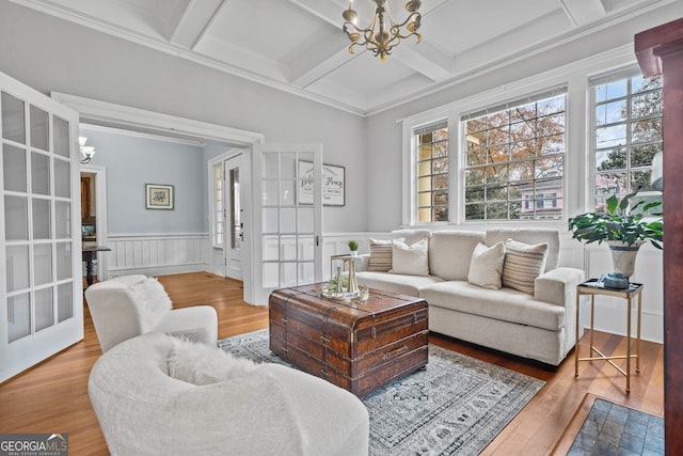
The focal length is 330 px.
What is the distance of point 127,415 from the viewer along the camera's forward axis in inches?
22.3

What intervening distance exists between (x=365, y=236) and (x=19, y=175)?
4.01 meters

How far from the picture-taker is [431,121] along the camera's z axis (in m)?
4.41

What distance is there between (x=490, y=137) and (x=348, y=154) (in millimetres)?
2069

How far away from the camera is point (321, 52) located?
3678 mm

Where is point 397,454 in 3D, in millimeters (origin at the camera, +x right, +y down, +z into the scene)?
(251, 1015, 1470)

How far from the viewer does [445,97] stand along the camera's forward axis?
4250 millimetres

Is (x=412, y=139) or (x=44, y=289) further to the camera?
(x=412, y=139)

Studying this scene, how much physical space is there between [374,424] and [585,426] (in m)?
1.07

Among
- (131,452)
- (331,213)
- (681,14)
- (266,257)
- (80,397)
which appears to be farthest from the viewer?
(331,213)

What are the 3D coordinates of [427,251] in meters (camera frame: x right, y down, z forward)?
(0.96, 0.26, 3.67)

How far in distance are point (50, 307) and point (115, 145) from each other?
4305 mm

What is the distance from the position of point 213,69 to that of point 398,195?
9.48 ft

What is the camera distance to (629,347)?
6.41ft

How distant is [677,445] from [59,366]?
11.0 feet

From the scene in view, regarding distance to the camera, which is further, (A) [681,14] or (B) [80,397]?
(A) [681,14]

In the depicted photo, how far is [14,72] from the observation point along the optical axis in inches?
103

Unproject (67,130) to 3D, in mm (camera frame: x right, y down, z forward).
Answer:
(-2364, -839, 2828)

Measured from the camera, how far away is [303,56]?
3.92 metres

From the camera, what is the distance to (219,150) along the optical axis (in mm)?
6199

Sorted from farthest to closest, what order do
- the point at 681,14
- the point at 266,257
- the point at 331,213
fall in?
the point at 331,213, the point at 266,257, the point at 681,14

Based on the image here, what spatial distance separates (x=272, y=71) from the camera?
4074mm

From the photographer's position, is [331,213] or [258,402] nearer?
[258,402]
